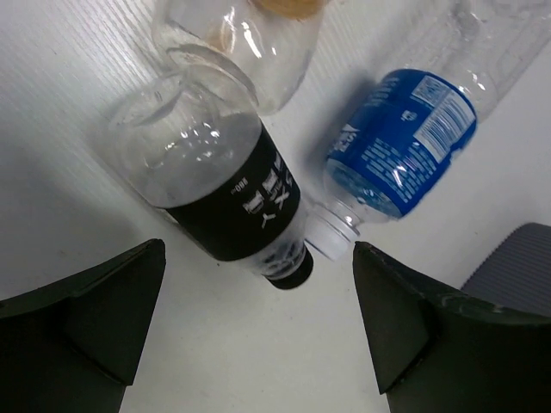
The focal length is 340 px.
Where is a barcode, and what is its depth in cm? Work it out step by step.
Location: (446, 125)
Opposite edges: (427, 148), (466, 102)
Span in pixels = √((466 − 427)² + (148 − 102)²) = 60 px
Actual span ≈ 3.3 cm
Depth = focal length × actual span ÷ span in pixels = 340 × 3.3 ÷ 60 = 18.7 cm
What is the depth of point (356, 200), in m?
0.197
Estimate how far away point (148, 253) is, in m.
0.132
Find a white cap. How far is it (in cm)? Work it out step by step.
Location: (330, 234)
Opposite edges: (317, 248), (340, 218)
Span in pixels = √((340 − 317)² + (248 − 218)²) = 38 px
Actual span ≈ 2.2 cm
Depth = focal length × actual span ÷ span in pixels = 340 × 2.2 ÷ 38 = 19.7 cm
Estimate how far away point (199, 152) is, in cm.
13.5
